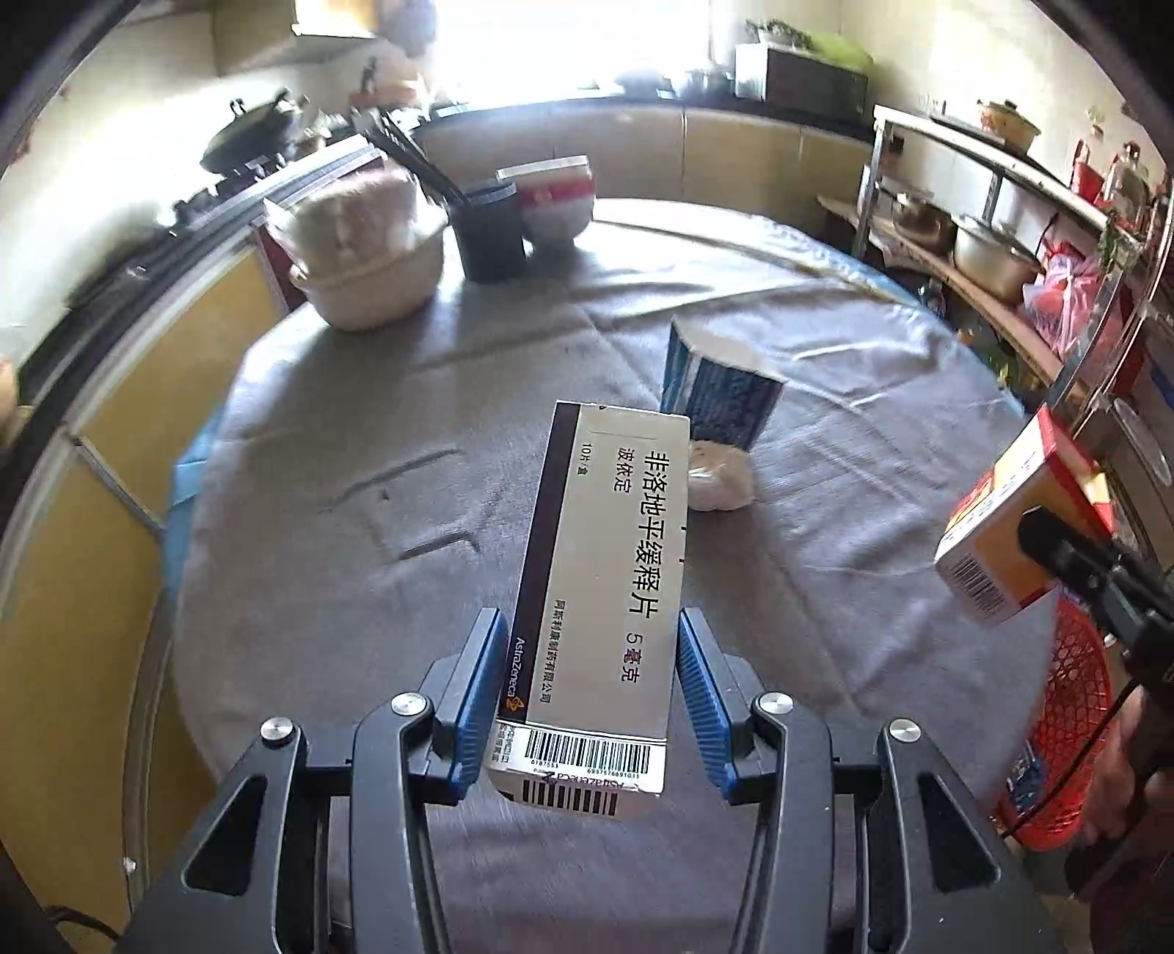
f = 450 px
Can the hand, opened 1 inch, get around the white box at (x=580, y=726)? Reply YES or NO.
NO

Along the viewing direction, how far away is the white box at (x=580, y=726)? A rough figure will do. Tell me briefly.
Somewhere near 4 inches.

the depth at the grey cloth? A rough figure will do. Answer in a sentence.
I'd estimate 11 inches.

